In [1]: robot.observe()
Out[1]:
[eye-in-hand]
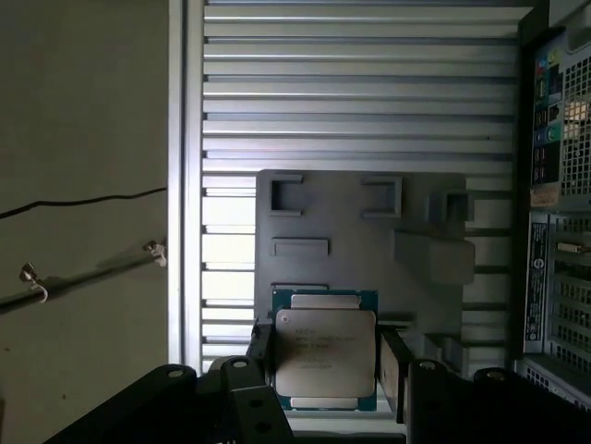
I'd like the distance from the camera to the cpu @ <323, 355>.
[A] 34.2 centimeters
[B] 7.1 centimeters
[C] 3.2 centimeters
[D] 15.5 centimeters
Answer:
D
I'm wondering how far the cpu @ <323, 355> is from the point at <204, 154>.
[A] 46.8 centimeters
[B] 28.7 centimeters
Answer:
B
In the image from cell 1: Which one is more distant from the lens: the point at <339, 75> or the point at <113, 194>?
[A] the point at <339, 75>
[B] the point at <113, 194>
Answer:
B
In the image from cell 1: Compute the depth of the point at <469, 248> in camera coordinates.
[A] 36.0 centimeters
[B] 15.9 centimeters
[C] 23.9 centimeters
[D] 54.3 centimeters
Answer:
C
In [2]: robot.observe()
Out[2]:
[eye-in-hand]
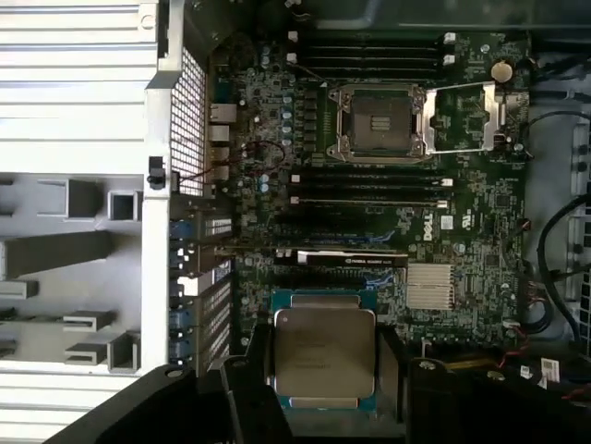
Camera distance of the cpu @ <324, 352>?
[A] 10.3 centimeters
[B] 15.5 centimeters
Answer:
B
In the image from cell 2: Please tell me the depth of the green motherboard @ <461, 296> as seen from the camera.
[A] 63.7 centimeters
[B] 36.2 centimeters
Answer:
B
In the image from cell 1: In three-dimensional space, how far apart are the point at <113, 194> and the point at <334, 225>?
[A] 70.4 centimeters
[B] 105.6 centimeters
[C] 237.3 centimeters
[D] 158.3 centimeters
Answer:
B
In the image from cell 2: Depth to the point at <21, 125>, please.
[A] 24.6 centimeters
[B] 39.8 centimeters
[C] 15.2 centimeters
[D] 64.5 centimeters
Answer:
B
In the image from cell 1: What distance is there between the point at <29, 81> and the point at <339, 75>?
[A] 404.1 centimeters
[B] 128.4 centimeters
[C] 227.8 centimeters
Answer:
B
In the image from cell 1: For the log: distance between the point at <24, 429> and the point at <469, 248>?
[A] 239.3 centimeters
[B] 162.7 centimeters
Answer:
B
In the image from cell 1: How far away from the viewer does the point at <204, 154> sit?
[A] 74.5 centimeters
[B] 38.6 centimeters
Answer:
B
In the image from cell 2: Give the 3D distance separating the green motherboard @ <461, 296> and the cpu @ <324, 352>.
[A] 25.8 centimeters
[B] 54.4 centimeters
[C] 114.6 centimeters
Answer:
A
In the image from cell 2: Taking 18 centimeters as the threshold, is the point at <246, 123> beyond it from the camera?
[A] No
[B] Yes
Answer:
B
